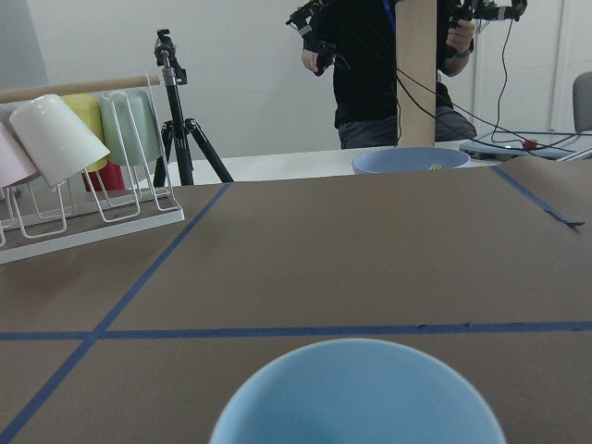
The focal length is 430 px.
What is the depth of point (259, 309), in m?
0.330
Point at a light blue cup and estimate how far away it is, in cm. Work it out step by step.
Location: (352, 390)
Edge pixels: (238, 391), (475, 391)
Apparent size = 475 - 238 = 237 px
Real size ≈ 7.0 cm
Depth = focal length × real size / apparent size = 430 × 7.0 / 237 = 12.7 cm
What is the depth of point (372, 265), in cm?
38.0
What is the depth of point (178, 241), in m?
0.474
